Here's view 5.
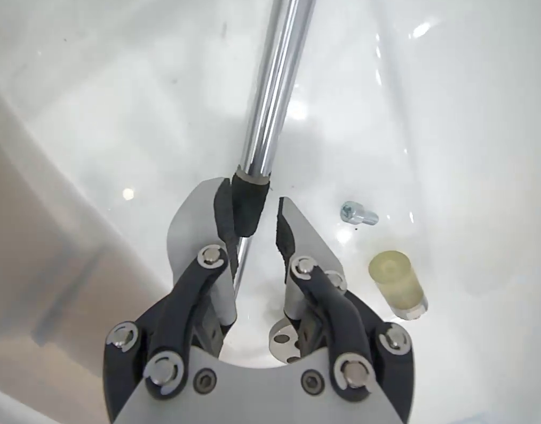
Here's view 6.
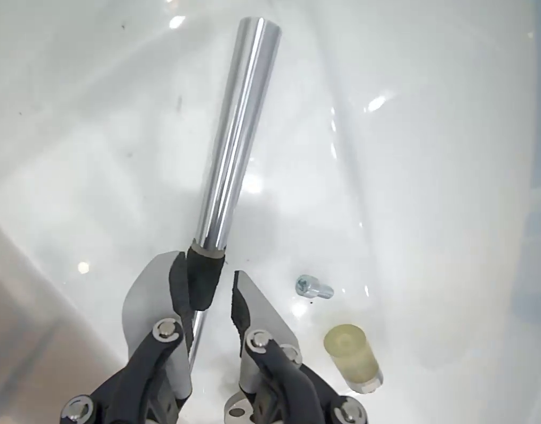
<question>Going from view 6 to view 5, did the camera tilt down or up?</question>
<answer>down</answer>
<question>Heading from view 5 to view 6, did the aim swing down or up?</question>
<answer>up</answer>
